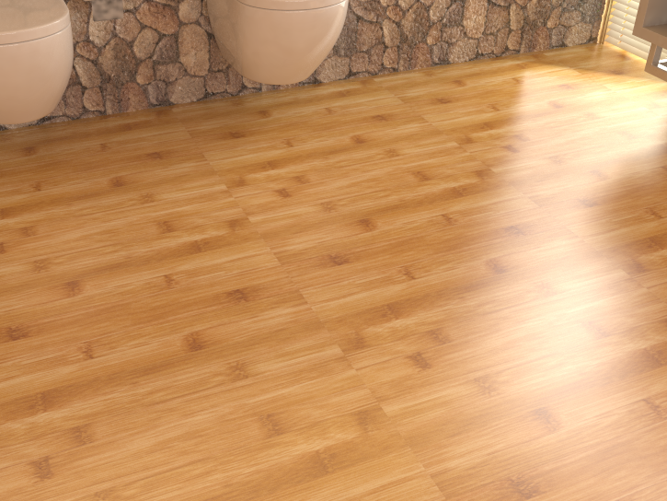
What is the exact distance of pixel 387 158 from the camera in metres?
2.70

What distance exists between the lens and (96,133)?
2.79 metres

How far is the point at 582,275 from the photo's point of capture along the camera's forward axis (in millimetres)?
2173

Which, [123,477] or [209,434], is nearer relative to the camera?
[123,477]

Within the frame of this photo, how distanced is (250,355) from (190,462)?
1.09 ft

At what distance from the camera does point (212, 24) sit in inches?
113

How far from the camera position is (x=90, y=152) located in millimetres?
2676

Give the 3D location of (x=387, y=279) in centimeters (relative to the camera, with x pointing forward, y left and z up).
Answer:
(213, -14, -8)

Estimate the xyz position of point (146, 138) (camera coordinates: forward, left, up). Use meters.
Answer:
(2.78, 0.64, 0.38)

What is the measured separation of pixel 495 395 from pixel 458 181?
38.1 inches

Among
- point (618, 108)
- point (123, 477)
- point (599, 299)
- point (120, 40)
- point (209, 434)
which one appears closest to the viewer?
point (123, 477)

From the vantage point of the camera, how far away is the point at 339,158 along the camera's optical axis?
2.69 meters

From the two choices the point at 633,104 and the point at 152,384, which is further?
the point at 633,104

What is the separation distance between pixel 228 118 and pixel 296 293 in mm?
1091

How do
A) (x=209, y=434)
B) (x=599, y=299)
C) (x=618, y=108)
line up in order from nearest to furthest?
(x=209, y=434) < (x=599, y=299) < (x=618, y=108)

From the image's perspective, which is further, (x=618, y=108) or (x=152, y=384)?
(x=618, y=108)

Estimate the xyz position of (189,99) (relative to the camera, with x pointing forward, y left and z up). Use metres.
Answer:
(3.00, 0.54, 0.56)

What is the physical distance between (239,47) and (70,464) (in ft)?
5.01

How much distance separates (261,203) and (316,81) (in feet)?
3.05

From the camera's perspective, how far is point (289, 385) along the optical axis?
1779mm

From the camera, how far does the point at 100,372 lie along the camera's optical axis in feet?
5.87

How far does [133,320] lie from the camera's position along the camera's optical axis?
195 centimetres

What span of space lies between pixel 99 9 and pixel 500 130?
1.42 m
